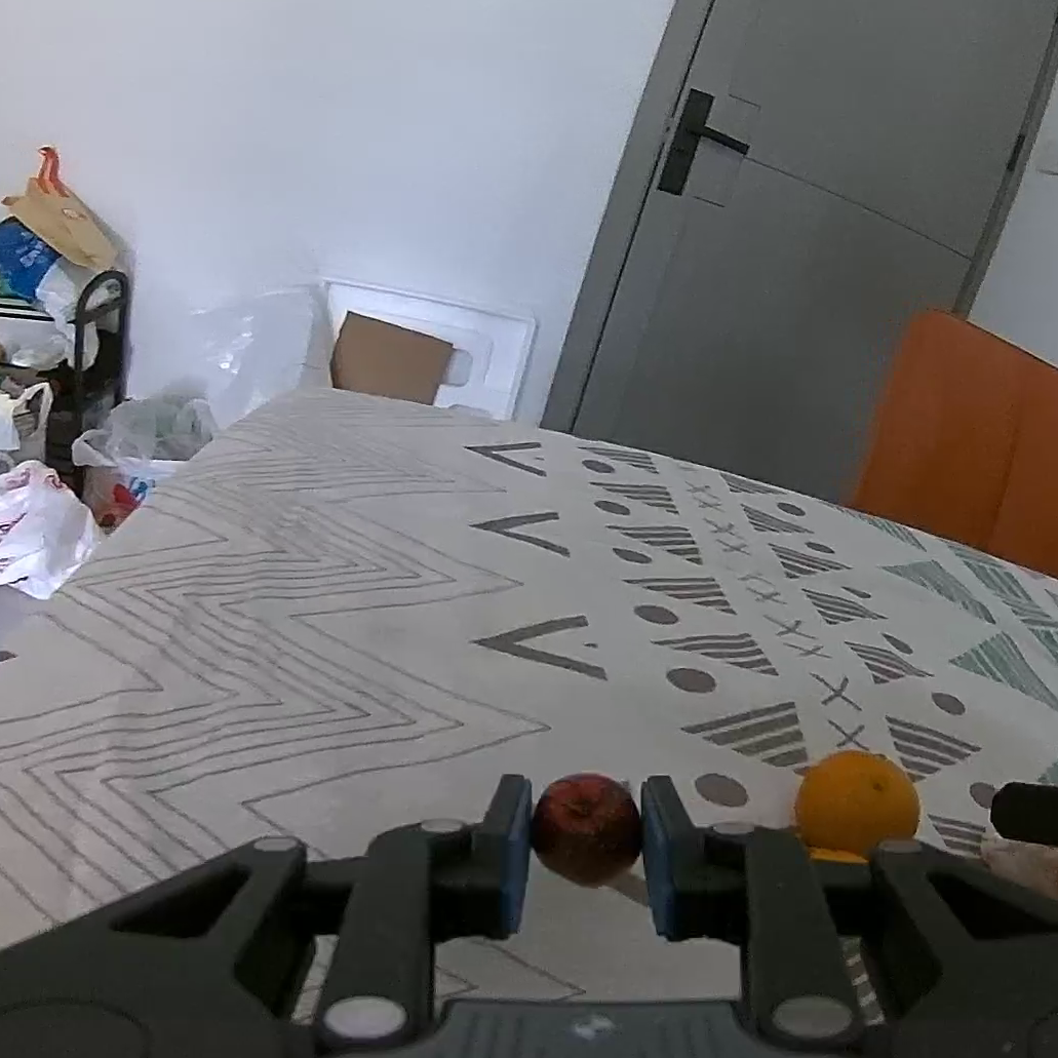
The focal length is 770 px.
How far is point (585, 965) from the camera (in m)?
0.170
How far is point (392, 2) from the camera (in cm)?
113.5
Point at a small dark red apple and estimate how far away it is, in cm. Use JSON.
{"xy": [586, 827], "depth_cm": 12.9}
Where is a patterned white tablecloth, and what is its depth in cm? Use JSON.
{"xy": [310, 625], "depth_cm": 24.3}
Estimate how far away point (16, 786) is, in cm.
15.1
